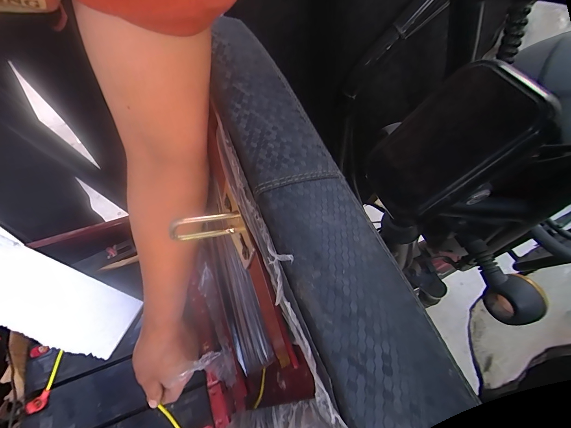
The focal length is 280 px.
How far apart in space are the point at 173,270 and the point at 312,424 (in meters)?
0.222

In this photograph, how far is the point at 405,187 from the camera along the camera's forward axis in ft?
0.775

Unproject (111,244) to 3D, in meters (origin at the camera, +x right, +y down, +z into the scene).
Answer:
(-0.328, 0.058, 0.522)

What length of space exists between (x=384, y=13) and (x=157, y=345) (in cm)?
55.6

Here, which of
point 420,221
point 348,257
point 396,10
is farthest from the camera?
point 396,10

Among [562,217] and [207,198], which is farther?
[562,217]

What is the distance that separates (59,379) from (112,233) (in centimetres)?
23.9

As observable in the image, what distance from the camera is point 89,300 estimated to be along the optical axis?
45.7 centimetres

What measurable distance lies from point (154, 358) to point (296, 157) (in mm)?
311

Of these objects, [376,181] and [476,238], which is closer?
[376,181]

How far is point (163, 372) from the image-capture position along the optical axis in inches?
13.26

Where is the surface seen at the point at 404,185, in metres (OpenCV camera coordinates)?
(0.102, -0.024, 0.237)

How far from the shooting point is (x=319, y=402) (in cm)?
12.9

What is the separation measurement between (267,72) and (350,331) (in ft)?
0.711

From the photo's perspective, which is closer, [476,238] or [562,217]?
[476,238]

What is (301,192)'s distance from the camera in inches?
6.59

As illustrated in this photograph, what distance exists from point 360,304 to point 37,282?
0.540m

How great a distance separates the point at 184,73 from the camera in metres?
0.201

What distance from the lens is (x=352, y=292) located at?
137mm

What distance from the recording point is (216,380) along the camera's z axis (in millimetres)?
383

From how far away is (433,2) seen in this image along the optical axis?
15.69 inches

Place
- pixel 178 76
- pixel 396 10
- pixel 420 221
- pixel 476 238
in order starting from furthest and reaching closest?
pixel 396 10 → pixel 476 238 → pixel 420 221 → pixel 178 76

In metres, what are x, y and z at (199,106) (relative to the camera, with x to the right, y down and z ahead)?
(-0.069, -0.086, 0.222)
